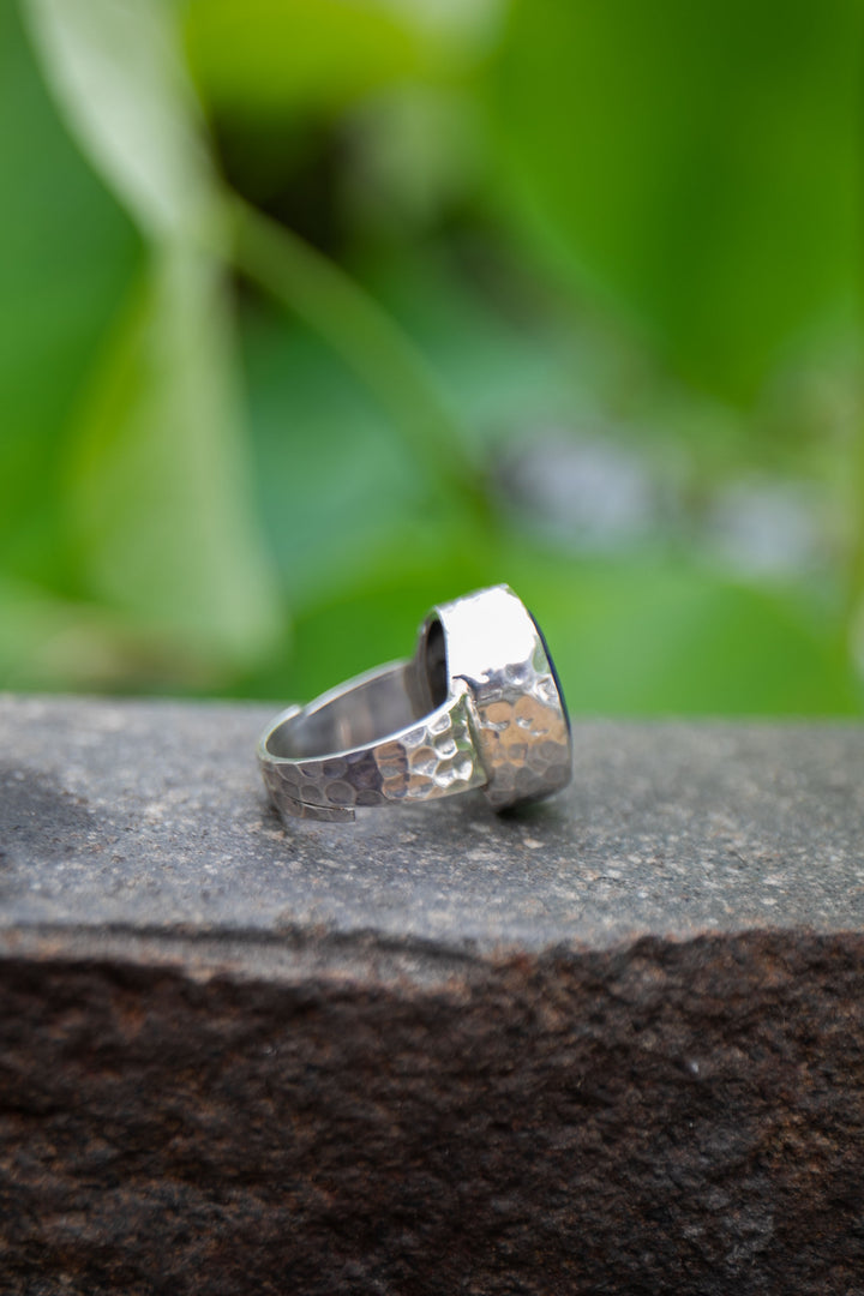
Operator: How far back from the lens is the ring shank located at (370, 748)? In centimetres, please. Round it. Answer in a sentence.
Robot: The camera sees the ring shank located at (370, 748) at a depth of 17 centimetres.
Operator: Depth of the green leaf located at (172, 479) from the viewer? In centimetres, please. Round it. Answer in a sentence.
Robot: The distance from the camera to the green leaf located at (172, 479) is 27 centimetres.
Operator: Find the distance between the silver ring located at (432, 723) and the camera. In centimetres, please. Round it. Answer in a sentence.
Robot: The silver ring located at (432, 723) has a depth from the camera of 17 centimetres.
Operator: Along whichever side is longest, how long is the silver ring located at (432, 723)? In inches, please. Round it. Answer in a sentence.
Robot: The longest measurement of the silver ring located at (432, 723) is around 1 inch.
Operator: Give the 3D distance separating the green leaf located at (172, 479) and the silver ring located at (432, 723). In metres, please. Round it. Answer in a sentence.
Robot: distance from the green leaf located at (172, 479) to the silver ring located at (432, 723) is roughly 0.12 metres
